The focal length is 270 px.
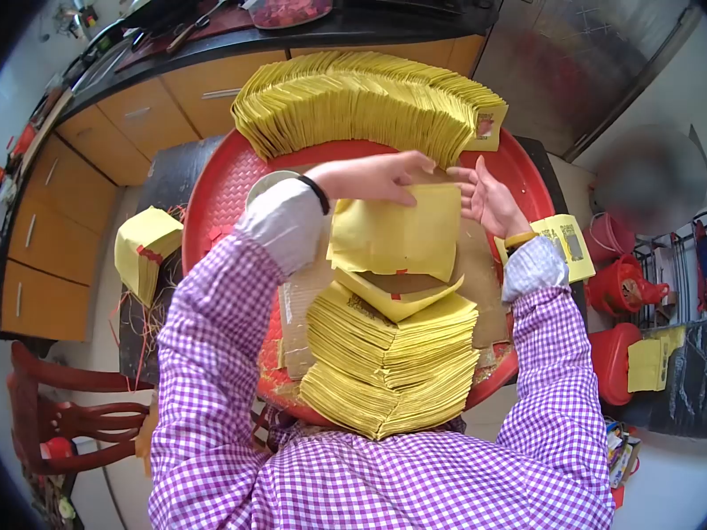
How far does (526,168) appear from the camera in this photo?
1.647ft

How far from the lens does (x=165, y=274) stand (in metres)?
0.476

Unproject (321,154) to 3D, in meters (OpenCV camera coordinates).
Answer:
(-0.070, -0.231, 0.539)

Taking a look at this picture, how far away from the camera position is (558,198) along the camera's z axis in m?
0.523

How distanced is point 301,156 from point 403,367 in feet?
1.514

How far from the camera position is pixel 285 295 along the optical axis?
18.15 inches

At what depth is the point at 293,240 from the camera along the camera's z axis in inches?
11.31

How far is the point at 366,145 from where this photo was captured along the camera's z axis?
54.3cm

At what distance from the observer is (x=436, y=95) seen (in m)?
0.425

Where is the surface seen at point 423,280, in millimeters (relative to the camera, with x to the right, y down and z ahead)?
(117, 26, 448)

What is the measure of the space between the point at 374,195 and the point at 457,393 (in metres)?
0.259

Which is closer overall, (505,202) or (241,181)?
(505,202)

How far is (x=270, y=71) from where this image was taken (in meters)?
0.433

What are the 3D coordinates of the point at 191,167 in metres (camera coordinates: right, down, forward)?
(-0.405, -0.237, 0.558)

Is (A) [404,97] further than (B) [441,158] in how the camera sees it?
No

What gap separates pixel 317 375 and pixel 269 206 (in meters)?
0.196

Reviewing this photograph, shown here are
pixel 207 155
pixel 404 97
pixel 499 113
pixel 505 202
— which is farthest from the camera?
pixel 207 155

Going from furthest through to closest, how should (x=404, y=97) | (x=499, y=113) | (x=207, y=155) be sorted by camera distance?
(x=207, y=155), (x=499, y=113), (x=404, y=97)

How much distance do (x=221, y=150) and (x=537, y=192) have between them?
2.299 feet

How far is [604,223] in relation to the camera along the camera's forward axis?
1029 mm

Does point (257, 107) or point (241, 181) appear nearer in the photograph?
point (257, 107)

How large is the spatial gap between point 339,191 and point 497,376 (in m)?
0.411

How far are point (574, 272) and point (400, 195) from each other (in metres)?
0.389
